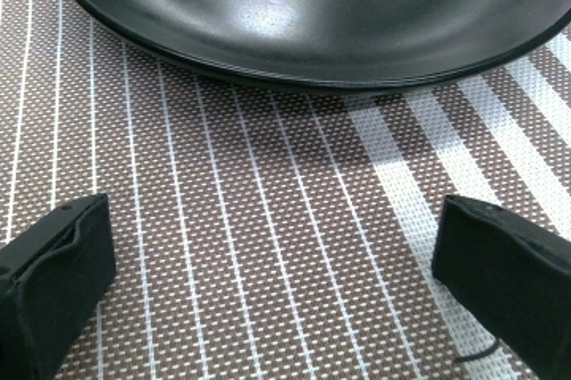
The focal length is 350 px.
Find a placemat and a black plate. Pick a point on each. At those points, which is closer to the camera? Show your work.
Placemat: pixel (276, 189), depth ≈ 10.9 cm
Black plate: pixel (325, 45), depth ≈ 13.2 cm
Compare the depths: 10.9 < 13.2
Answer: placemat
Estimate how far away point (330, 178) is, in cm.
11.0
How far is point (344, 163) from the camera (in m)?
0.11
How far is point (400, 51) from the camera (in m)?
0.12
